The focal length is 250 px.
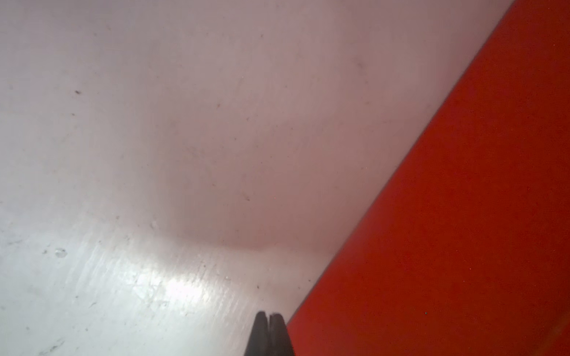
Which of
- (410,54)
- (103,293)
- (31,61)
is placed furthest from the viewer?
(410,54)

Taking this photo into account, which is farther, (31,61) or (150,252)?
(150,252)

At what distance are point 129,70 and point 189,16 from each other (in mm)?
29

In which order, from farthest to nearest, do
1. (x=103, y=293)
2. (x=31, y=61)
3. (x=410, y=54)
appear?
(x=410, y=54)
(x=103, y=293)
(x=31, y=61)

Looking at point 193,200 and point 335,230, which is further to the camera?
point 335,230

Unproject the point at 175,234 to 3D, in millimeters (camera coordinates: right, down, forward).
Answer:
(-49, 23, 104)

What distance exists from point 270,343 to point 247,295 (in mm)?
50

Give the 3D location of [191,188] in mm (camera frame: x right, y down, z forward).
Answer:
(-41, 4, 102)

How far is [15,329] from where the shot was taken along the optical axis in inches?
3.51

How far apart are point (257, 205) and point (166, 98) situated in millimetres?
57

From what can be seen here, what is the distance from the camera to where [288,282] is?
128 mm

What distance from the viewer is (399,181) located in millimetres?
128

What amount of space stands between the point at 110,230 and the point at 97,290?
1.05 inches

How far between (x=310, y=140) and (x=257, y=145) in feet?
0.083

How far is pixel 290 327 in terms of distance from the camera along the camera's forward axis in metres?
0.127

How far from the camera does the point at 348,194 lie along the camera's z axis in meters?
0.129

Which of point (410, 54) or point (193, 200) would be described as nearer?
point (193, 200)

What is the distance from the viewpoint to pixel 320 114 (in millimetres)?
115

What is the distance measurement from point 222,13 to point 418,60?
3.71 inches

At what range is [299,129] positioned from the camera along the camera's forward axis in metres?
0.113

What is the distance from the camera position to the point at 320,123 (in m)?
0.116

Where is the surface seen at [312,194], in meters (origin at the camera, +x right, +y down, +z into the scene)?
(0.013, 0.008, 0.122)

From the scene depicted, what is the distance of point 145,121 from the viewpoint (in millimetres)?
92
